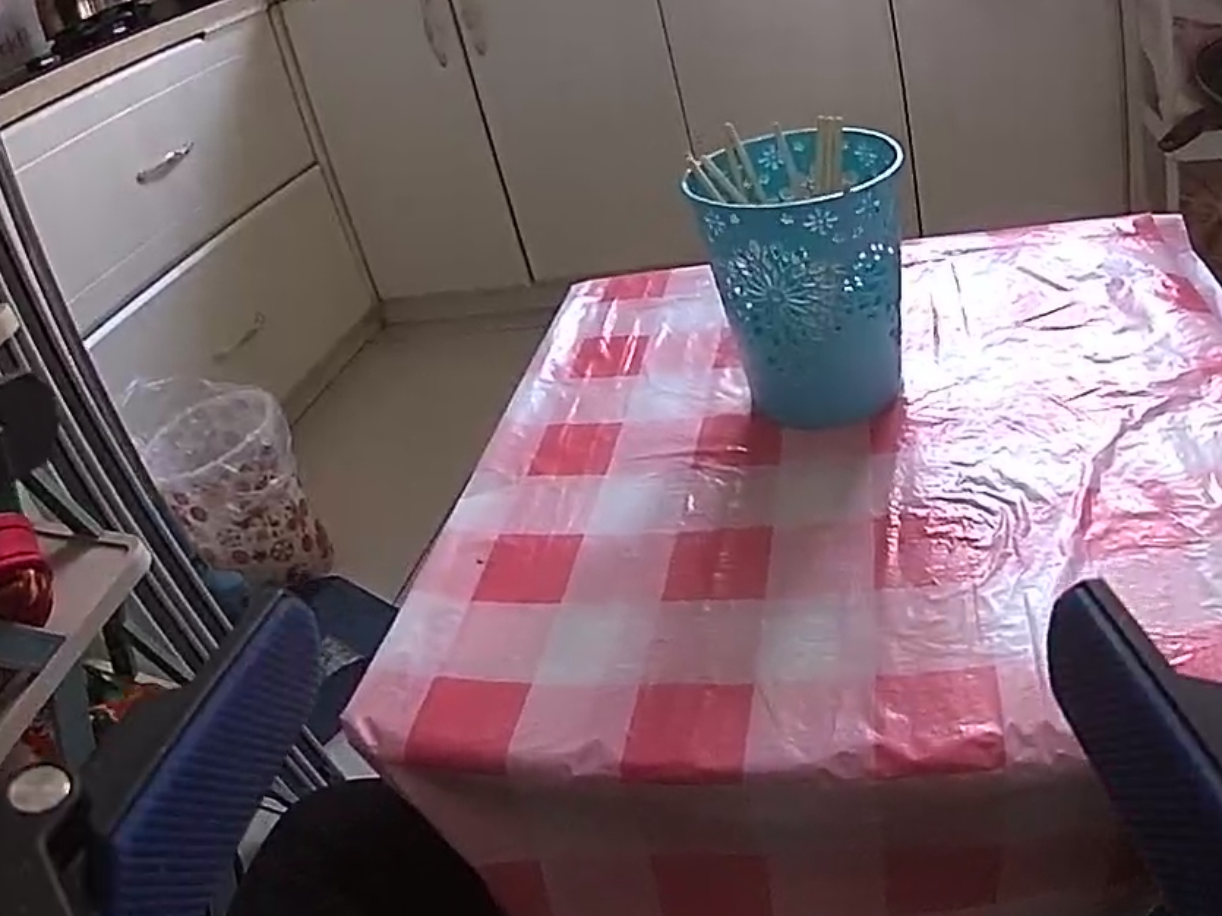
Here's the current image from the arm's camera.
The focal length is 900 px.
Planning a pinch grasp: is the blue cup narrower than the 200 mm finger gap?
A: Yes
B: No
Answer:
A: Yes
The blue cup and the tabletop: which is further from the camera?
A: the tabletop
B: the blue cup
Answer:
B: the blue cup
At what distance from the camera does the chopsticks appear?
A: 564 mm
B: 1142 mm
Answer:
A: 564 mm
